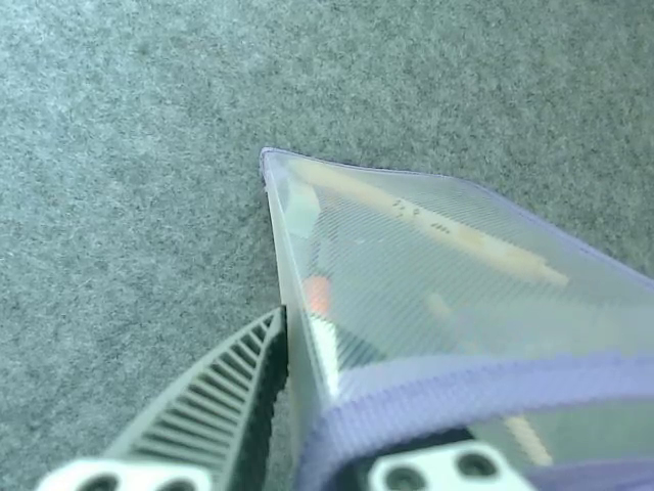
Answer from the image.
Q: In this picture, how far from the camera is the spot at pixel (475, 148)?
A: 0.306 meters.
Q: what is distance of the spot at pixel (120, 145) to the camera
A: 0.244 meters.
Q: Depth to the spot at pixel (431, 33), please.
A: 0.300 meters.
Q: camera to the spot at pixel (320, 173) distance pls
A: 0.246 meters.
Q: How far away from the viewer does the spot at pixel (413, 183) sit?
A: 0.273 meters.
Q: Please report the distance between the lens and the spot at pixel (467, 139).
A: 0.304 meters.
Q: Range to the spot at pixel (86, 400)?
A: 0.234 meters.
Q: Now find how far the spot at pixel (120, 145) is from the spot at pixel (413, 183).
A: 0.164 meters.
